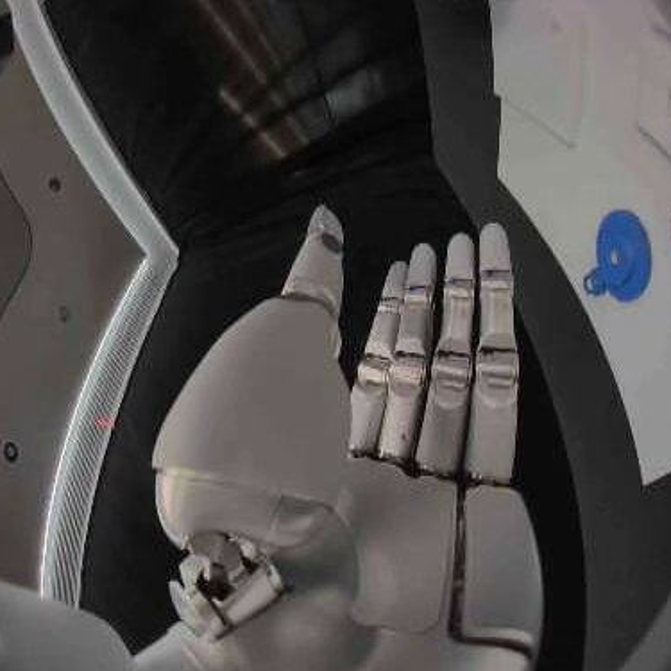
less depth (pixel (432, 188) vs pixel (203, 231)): Pixel (432, 188).
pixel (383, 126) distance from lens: 851 mm.
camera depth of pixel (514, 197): 287 mm.
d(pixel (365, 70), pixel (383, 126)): 215 mm.
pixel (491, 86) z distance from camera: 240 mm.
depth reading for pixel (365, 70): 669 mm.
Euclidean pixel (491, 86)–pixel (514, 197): 141 mm.
